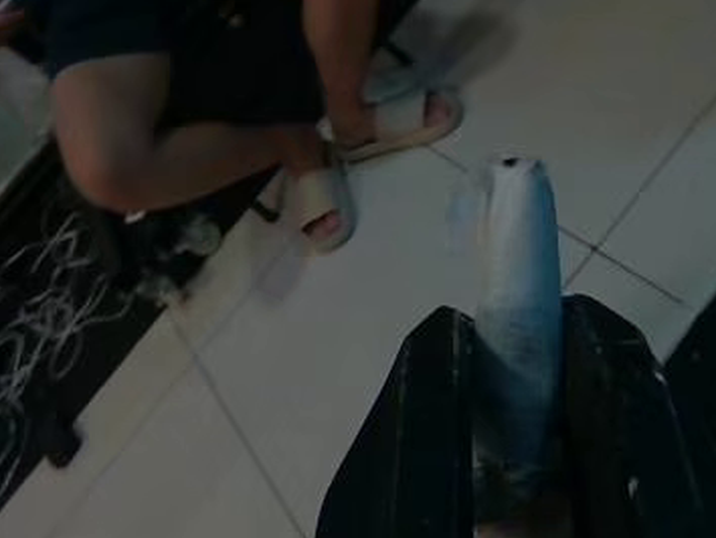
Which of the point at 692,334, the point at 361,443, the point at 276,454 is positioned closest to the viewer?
the point at 361,443

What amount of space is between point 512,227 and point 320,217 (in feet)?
3.82

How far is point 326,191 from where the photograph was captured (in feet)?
4.17

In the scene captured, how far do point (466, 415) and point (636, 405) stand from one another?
16mm

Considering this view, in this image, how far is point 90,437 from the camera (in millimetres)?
1393

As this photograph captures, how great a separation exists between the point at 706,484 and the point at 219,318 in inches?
51.27

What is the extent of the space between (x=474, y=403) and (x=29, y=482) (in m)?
1.48

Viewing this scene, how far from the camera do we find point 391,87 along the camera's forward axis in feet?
4.46

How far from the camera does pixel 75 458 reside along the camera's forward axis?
1386 mm

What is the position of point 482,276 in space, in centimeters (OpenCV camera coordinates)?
(1.5, 0.1, 9.8)

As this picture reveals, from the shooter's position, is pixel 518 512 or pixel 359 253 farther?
pixel 359 253

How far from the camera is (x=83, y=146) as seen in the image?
1.04 m

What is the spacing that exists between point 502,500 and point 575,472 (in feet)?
0.04

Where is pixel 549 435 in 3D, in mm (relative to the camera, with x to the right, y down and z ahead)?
(21, 19, 91)

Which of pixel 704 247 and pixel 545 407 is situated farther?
pixel 704 247

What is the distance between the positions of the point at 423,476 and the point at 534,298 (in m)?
0.03

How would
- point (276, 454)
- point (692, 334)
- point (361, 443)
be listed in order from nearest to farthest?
1. point (361, 443)
2. point (692, 334)
3. point (276, 454)

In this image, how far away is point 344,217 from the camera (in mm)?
1258

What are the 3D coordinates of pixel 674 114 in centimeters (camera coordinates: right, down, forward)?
(39.0, -18.9, 96.6)

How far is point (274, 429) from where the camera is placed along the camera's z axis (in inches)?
45.00

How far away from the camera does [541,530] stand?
3.67 inches

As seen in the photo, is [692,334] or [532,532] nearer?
[532,532]

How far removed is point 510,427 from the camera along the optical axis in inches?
3.59
